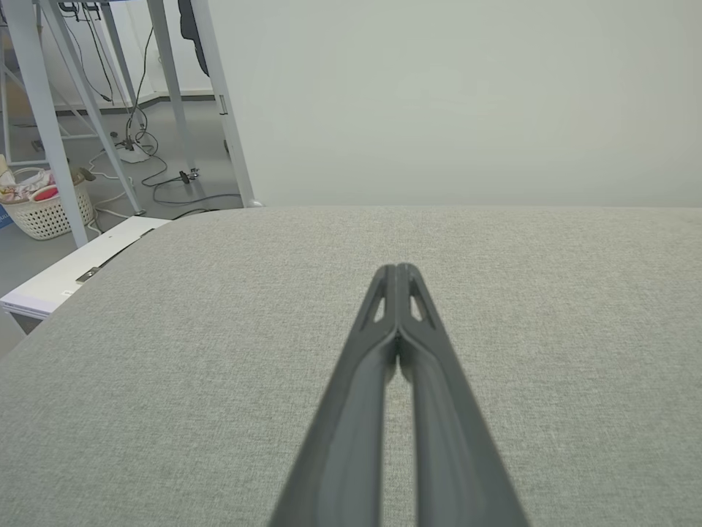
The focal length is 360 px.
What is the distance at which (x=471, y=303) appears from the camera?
0.290m

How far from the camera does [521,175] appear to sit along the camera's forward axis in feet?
2.064

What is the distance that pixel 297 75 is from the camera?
1.981 feet

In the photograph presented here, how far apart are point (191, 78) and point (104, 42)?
1.728ft

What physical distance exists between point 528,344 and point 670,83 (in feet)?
1.831

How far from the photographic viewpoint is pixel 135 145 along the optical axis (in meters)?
1.897

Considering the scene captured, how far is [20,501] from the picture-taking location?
21.1 centimetres

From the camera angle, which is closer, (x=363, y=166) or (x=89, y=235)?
(x=363, y=166)

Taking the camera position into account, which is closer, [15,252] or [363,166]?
[363,166]

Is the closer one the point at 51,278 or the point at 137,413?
the point at 137,413

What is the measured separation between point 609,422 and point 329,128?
0.598 metres

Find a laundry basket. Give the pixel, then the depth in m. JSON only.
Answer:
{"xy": [42, 208], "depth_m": 1.223}

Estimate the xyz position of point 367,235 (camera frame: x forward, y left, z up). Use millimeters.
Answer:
(396, -19, 32)

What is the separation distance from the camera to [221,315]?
31.5cm

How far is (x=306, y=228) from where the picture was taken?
42.8 centimetres

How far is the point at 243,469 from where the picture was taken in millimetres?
213

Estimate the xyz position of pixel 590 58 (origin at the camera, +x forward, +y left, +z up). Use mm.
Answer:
(496, -366, 315)

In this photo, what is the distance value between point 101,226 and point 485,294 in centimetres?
141.8
